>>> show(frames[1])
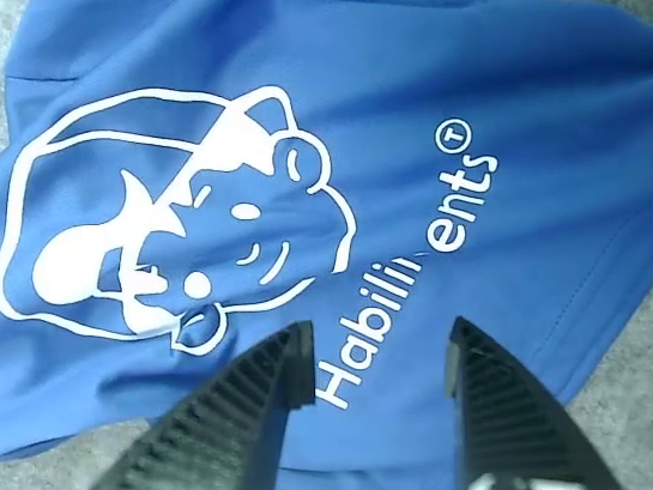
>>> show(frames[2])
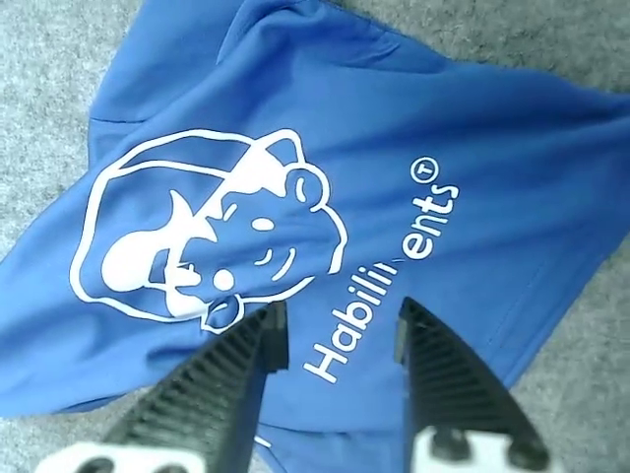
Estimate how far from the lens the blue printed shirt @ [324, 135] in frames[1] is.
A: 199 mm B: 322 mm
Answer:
A
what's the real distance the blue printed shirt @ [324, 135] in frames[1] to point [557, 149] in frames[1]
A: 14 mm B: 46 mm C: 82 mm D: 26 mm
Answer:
C
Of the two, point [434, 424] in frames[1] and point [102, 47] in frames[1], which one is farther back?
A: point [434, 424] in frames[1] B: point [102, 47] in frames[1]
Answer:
A
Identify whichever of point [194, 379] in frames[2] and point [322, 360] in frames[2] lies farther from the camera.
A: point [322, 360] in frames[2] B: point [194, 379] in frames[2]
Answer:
A
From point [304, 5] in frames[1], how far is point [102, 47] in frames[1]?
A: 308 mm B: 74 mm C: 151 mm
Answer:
B
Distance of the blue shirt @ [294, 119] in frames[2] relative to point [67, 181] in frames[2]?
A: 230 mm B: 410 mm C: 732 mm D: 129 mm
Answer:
D
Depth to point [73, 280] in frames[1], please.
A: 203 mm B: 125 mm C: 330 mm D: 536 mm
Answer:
A
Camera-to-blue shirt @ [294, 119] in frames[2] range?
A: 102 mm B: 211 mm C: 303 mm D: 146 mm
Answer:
B
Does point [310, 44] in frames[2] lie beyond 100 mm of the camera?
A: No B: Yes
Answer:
B
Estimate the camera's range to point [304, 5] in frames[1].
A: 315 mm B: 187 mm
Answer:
B
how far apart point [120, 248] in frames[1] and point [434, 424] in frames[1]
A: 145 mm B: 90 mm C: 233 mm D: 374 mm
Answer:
A
